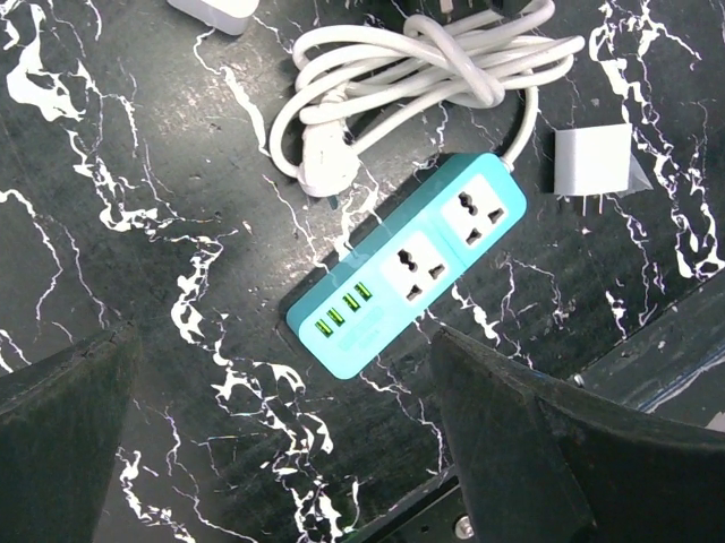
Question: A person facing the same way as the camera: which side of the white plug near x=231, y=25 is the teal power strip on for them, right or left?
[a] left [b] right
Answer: [b] right

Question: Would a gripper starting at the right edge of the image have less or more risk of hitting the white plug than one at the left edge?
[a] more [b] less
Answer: [b] less

